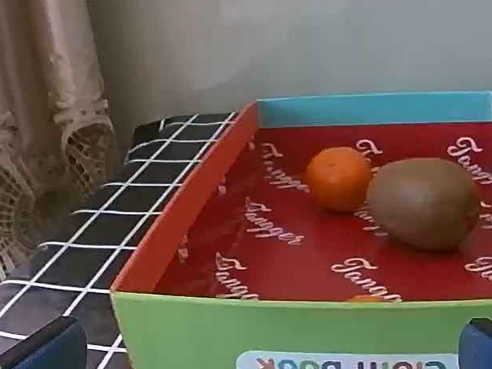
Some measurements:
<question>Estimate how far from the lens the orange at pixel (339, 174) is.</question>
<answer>13.8 inches.</answer>
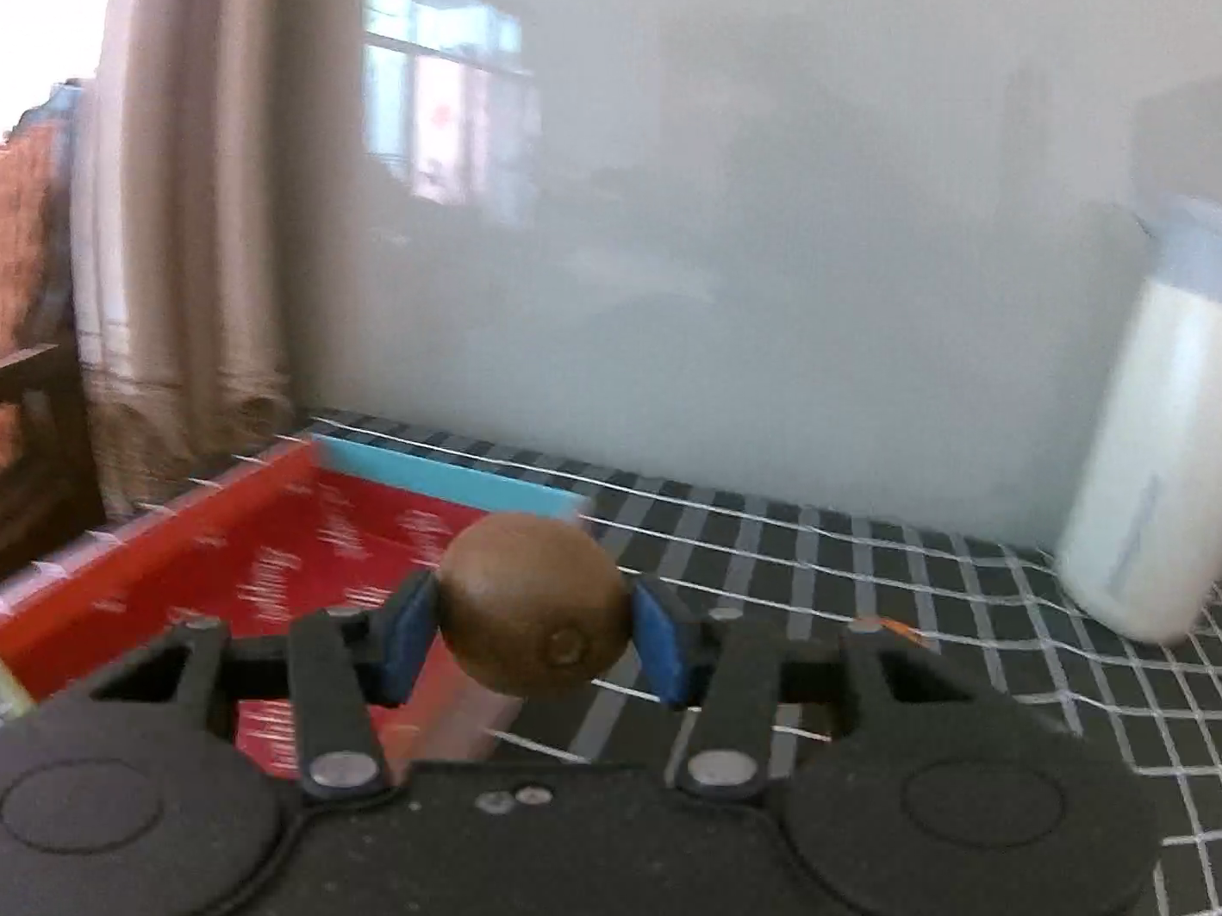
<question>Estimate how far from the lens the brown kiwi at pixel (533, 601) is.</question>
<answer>4.4 inches.</answer>
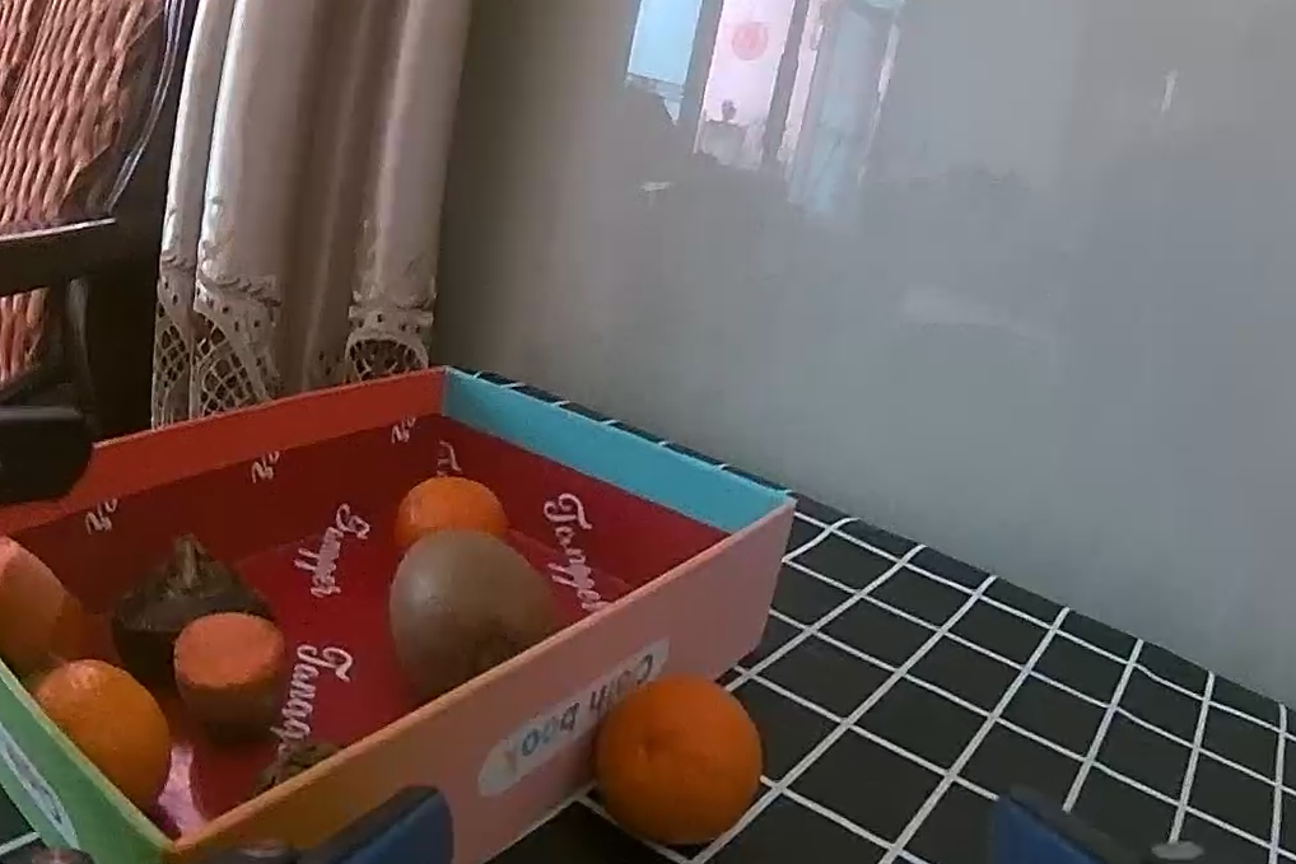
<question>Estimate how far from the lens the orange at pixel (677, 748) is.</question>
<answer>9.0 inches.</answer>
